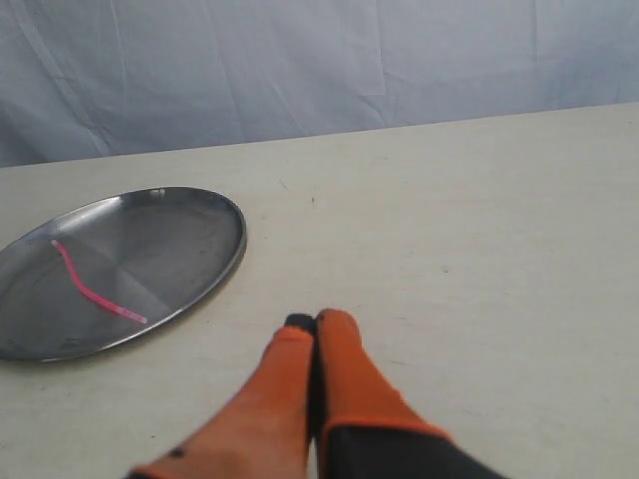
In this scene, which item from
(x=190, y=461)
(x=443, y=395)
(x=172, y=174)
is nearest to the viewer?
(x=190, y=461)

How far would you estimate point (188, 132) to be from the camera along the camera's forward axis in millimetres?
845

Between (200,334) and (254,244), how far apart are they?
4.80 inches

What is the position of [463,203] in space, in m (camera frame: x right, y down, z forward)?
(0.147, -0.016, 0.498)

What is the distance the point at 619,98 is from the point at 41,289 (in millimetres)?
778

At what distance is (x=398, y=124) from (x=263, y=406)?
74.8 cm

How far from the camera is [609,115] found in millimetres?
619

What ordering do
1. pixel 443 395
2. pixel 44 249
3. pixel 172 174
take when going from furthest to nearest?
pixel 172 174, pixel 44 249, pixel 443 395

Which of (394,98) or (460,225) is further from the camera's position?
(394,98)

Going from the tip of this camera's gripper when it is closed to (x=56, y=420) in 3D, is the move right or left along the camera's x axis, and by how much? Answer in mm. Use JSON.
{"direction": "left", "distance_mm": 180}

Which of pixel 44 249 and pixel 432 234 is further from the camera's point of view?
pixel 44 249

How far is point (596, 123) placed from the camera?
0.606 m

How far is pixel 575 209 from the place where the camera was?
1.502 ft

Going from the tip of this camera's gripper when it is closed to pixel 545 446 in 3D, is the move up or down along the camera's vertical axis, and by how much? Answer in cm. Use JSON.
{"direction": "down", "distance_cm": 9.4}

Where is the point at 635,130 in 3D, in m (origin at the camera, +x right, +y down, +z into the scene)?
(0.365, -0.103, 0.572)

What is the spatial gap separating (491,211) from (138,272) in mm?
347

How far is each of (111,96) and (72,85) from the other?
0.207 feet

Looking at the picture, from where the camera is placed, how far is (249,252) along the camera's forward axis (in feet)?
1.579

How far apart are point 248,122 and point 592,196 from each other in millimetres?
532

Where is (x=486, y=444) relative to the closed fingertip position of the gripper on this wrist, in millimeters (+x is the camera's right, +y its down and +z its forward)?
(96, 95, 160)

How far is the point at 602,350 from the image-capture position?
32.1cm

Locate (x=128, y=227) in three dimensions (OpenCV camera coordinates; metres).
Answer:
(-0.214, 0.009, 0.558)

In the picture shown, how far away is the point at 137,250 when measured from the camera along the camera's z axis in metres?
0.513

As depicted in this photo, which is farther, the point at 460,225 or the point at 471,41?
the point at 471,41

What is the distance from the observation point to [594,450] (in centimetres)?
26.8

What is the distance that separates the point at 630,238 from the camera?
411 millimetres

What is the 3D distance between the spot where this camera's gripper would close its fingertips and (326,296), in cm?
29.0
